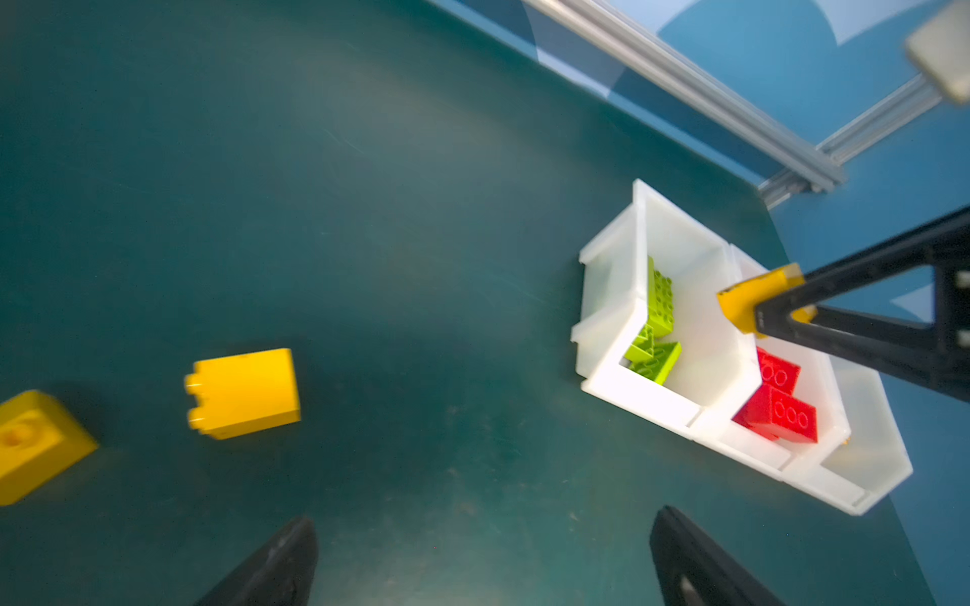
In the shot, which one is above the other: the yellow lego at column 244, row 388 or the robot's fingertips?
the yellow lego at column 244, row 388
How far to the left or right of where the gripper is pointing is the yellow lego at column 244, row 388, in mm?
111 mm left
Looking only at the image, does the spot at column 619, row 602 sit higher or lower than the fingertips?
lower
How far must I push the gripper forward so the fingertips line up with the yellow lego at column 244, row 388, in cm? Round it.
8 cm
